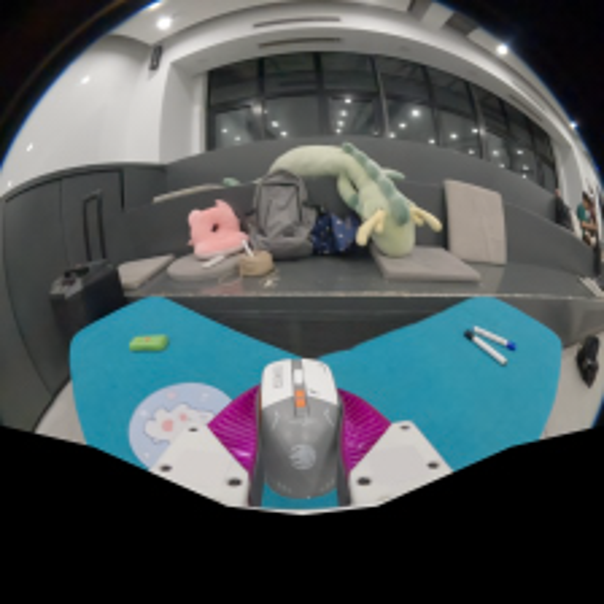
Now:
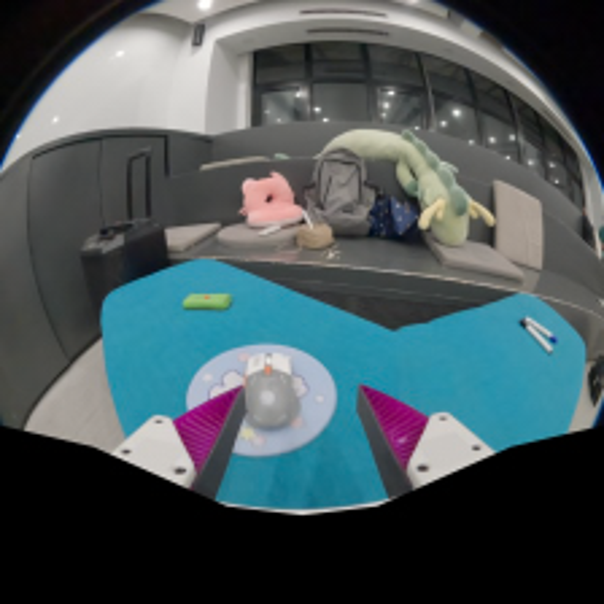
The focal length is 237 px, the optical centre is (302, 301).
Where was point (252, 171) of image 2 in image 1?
[199, 200]
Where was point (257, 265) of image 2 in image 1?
[198, 300]
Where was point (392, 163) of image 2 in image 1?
[333, 178]
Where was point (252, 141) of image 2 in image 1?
[203, 167]
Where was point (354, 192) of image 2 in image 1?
[294, 214]
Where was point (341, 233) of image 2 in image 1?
[283, 256]
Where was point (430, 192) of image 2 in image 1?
[368, 206]
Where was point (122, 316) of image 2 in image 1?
[85, 358]
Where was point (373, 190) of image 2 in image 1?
[314, 209]
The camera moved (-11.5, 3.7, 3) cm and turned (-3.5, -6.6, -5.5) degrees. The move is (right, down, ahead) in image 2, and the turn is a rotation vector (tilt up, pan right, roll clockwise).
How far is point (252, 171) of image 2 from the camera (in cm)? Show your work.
Same point in image 1: (199, 200)
Lens distortion: too large to triangulate
Estimated depth ≈ 119.0 cm
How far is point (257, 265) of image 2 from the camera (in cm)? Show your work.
Same point in image 1: (198, 300)
Lens distortion: too large to triangulate
Estimated depth ≈ 80.0 cm
